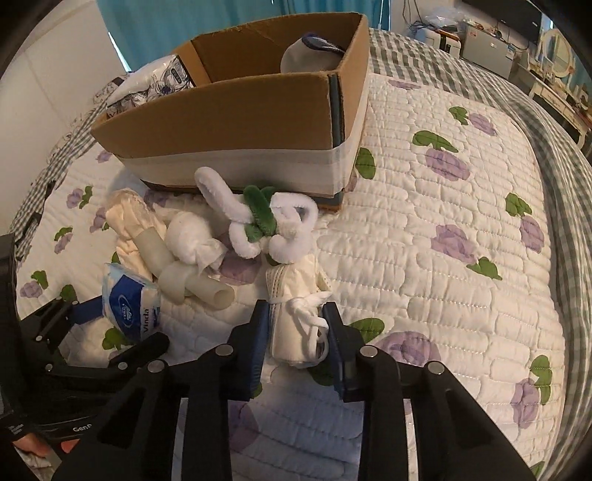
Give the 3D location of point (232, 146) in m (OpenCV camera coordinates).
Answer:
(-0.036, -0.059, 0.118)

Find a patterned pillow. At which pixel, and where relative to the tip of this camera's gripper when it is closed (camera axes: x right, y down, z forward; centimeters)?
(148,81), offset (-10.5, -15.5, -2.6)

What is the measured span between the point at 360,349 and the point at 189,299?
0.409ft

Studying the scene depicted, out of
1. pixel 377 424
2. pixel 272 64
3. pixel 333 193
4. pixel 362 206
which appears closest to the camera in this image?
pixel 377 424

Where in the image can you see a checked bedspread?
[555,155]

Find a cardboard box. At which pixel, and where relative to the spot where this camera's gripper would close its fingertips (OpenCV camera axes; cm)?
(237, 122), offset (-3.1, -10.1, -2.8)

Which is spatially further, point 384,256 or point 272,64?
point 272,64

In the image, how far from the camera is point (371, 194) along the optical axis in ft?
0.554

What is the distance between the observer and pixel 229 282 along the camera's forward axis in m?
0.148

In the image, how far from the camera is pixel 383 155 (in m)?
0.182

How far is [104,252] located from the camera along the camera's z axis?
0.192m

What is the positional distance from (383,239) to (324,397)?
0.338 feet

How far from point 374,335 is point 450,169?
167 mm

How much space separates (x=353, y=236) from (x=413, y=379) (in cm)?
9.8

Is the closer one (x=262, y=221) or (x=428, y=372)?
(x=428, y=372)

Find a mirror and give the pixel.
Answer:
(555, 52)

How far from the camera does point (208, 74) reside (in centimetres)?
22.9

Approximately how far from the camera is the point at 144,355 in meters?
0.119

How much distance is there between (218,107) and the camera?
93 mm

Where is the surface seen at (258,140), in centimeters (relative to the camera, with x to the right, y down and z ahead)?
(-1.9, -5.7, 11.1)

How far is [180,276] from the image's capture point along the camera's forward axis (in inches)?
5.47

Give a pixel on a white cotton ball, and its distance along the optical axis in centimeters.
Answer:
(189, 233), 13.5 centimeters
